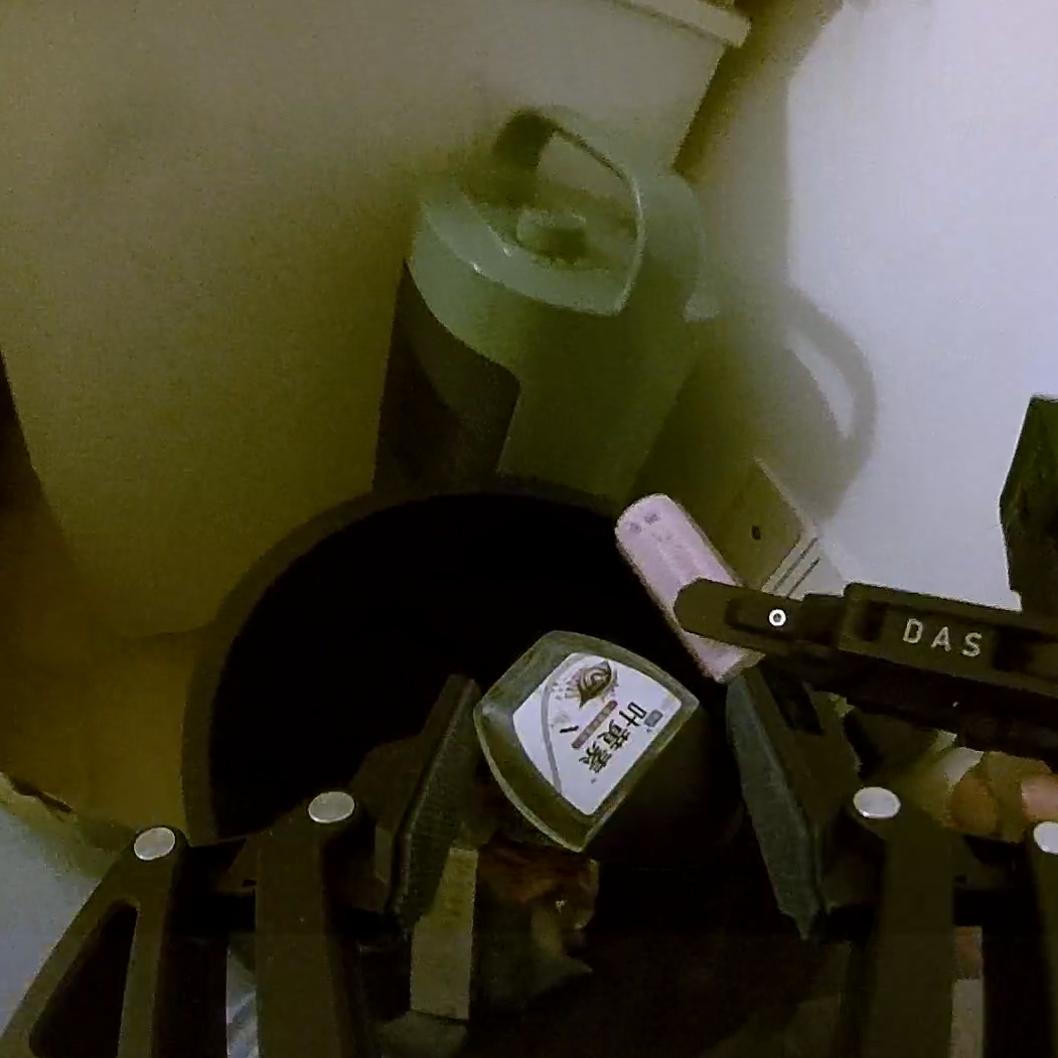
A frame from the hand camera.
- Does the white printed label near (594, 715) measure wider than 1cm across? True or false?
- true
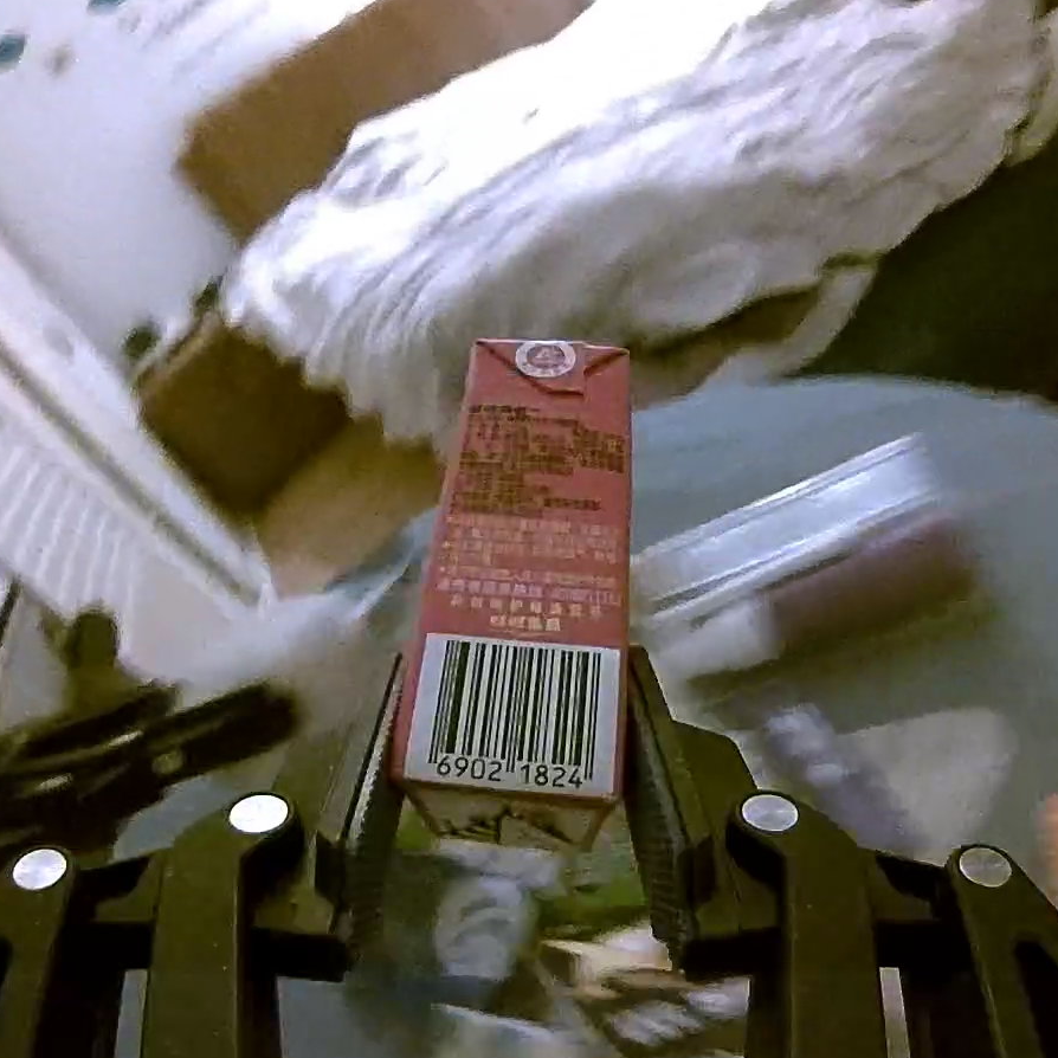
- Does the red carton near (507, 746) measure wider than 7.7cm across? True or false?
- false
